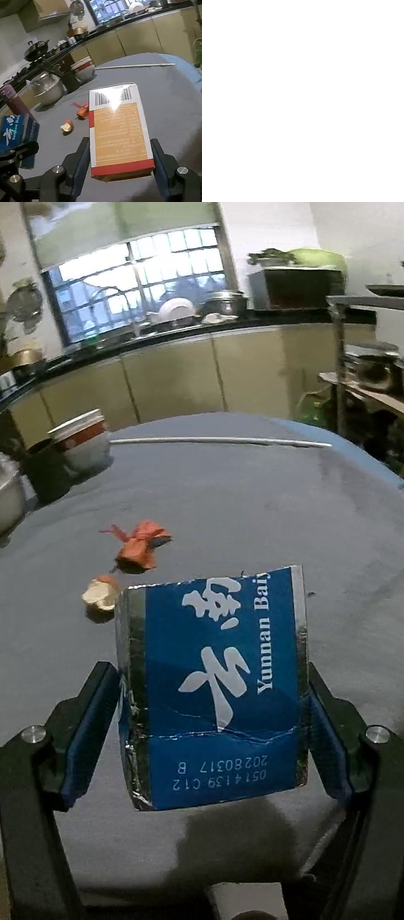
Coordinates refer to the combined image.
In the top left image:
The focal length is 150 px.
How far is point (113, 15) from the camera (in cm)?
212.8
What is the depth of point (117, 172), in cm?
9.2
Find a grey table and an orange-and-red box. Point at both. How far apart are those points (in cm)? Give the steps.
Grey table: at (165, 100), depth ≈ 38.4 cm
Orange-and-red box: at (119, 124), depth ≈ 11.1 cm
Difference across the image ≈ 12.4 cm
Depth difference = 38.4 - 11.1 = 27.3 cm
Distance = √(difference across the image² + depth difference²) = √(12.4² + 27.3²) = 30.0 cm
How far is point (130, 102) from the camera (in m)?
0.121
